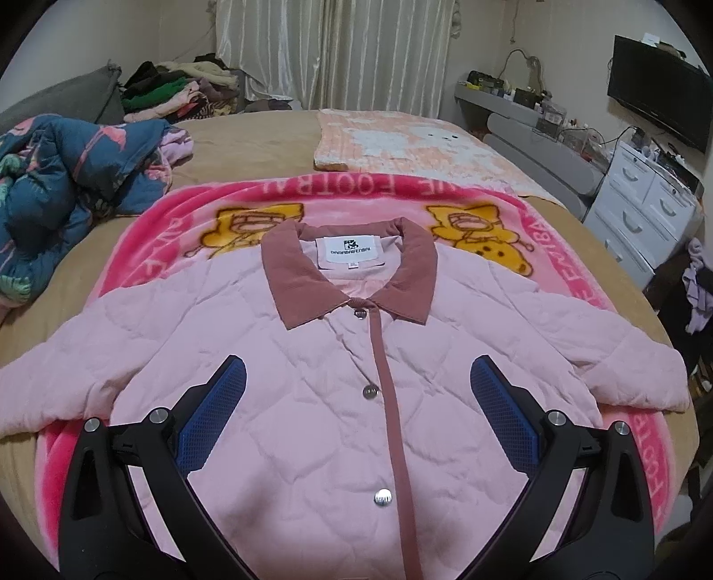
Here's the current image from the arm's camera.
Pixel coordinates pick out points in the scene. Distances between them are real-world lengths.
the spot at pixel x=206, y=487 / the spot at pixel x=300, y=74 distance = 2.673 meters
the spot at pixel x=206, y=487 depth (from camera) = 0.155 meters
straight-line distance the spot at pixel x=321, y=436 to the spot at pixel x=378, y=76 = 2.716 meters
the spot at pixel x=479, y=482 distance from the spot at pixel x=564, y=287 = 0.385 meters
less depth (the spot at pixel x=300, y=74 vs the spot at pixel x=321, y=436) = the spot at pixel x=321, y=436
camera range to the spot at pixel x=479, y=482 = 0.173 meters
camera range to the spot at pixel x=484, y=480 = 0.174 meters
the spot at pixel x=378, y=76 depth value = 1.997 meters
